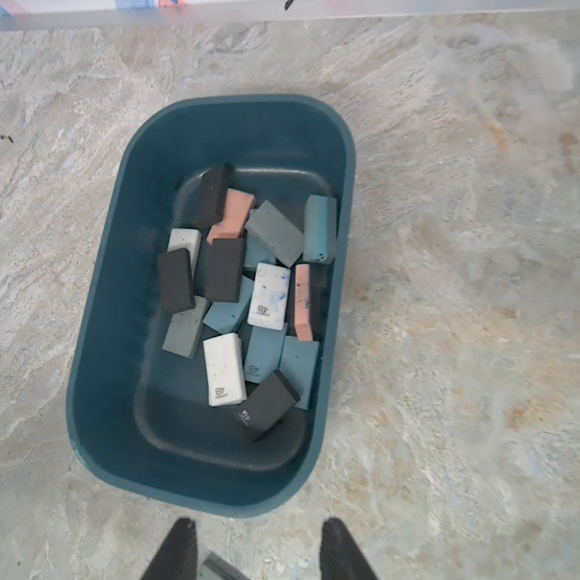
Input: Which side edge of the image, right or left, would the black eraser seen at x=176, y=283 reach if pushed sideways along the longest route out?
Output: right
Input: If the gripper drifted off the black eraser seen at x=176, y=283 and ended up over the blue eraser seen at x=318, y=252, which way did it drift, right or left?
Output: right
